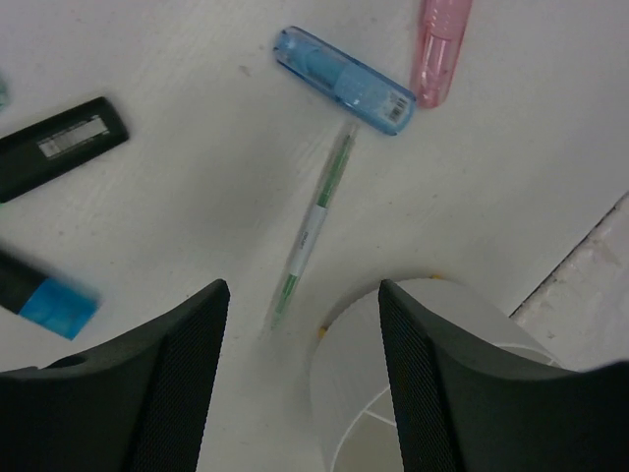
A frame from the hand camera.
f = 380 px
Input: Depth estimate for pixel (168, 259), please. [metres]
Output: About 0.236 metres from the camera.
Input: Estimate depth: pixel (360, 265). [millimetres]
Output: Around 264 millimetres.
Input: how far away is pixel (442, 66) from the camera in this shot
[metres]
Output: Approximately 0.215 metres.
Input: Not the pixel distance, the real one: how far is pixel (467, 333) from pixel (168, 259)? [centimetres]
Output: Somewhere around 19.2 centimetres.
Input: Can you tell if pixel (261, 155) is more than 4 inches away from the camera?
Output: Yes
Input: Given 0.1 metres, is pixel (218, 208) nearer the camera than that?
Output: No
